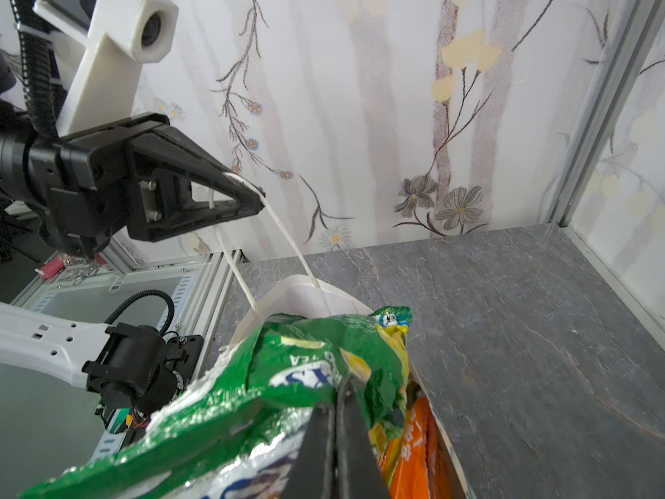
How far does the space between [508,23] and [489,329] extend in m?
0.433

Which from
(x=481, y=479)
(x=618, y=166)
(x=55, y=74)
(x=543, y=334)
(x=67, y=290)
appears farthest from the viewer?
(x=67, y=290)

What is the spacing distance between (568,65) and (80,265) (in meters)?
1.152

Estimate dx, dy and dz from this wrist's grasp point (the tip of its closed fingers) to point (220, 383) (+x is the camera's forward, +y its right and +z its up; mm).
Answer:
(0, -37, 5)

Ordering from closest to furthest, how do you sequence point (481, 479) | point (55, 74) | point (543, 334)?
point (55, 74), point (481, 479), point (543, 334)

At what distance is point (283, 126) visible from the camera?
50.4cm

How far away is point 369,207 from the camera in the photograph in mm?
615

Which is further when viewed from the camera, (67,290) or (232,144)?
(67,290)

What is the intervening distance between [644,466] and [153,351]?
613mm

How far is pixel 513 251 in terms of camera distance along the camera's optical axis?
0.549 meters

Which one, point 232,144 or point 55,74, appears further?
point 232,144

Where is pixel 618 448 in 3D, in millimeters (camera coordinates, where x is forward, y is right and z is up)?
(334, 335, -218)

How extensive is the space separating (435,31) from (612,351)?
50.4cm

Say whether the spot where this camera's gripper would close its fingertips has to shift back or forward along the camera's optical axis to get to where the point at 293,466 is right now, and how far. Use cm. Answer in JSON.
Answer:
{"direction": "back", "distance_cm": 3.3}

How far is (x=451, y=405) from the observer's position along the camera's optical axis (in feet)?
1.298

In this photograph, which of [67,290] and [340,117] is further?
[67,290]

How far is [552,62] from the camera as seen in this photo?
1.402 feet

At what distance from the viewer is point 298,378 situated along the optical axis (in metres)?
0.091

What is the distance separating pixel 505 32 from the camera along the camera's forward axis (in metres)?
0.406

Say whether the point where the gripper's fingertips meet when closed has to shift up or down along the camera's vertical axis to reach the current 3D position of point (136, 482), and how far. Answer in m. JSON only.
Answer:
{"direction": "down", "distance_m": 0.019}

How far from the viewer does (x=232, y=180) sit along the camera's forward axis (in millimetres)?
195

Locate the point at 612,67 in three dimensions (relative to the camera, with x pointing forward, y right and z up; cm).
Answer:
(41.3, 42.4, 25.9)

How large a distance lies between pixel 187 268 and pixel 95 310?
21.1 centimetres

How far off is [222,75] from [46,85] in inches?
13.96

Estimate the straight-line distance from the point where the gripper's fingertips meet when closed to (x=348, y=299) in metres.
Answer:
0.143

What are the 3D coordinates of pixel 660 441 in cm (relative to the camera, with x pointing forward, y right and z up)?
(33.0, 38.2, -21.0)

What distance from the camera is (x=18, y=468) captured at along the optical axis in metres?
0.448
